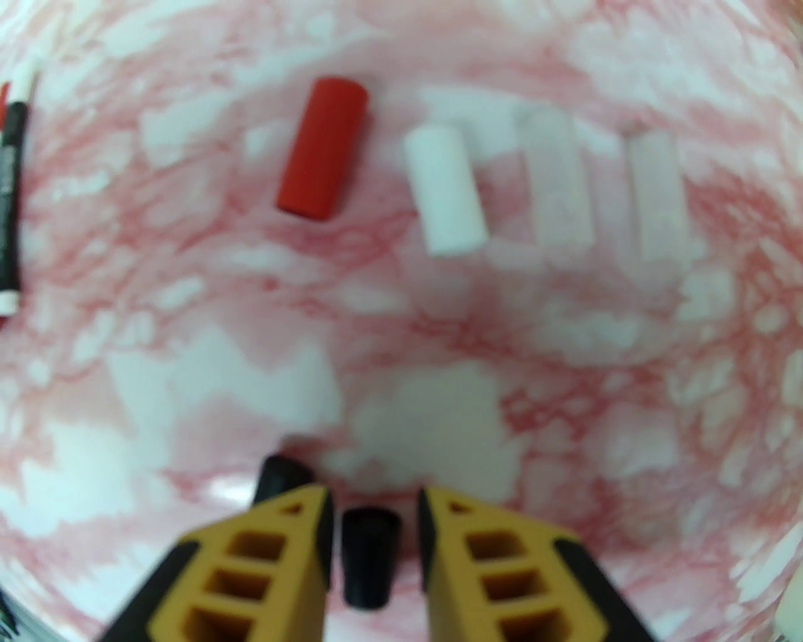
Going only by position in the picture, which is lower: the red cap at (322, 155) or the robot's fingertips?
The robot's fingertips.
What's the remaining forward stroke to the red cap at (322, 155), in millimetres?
49 millimetres.
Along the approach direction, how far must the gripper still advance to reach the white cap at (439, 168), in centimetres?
4.2 centimetres.
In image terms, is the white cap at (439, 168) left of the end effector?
No.
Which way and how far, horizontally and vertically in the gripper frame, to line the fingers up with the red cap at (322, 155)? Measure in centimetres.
1.6 centimetres left / 7.2 centimetres up.
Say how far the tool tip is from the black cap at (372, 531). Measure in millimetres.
15 millimetres.
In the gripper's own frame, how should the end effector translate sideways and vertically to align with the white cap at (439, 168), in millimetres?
13 millimetres right / 69 millimetres up.
